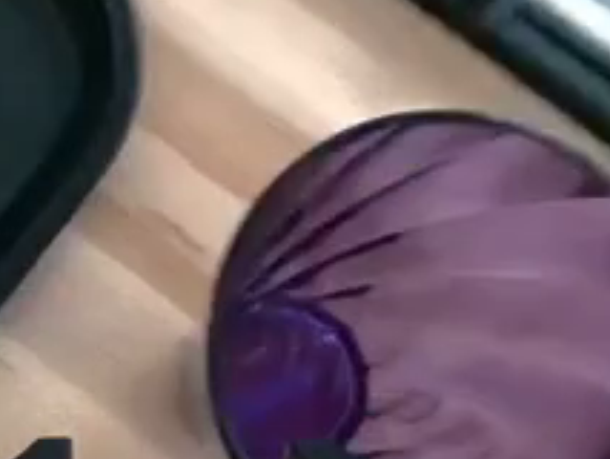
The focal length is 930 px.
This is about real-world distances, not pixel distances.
How far is the point at column 408, row 10 from the point at column 184, row 440? Reply in plain English. 178 millimetres or so.
Range to the point at column 12, row 98? Reply in plain English. Maybe 322 millimetres.
Guess how far the point at column 408, row 10 is from the lens. Reply in plain English. That's 366 millimetres.
How far is it from the point at column 336, row 41 over to the point at column 150, row 176? Reply in plain English. ~85 millimetres
Find the distance between the point at column 184, row 440 and the camera. Reply in plain English. Maybe 314 millimetres.
Depth of the point at column 176, row 153 from the viewer? Reply in plain English. Roughly 334 millimetres from the viewpoint.
Range to the point at column 150, row 176? Reply in plain English. Maybe 329 millimetres.
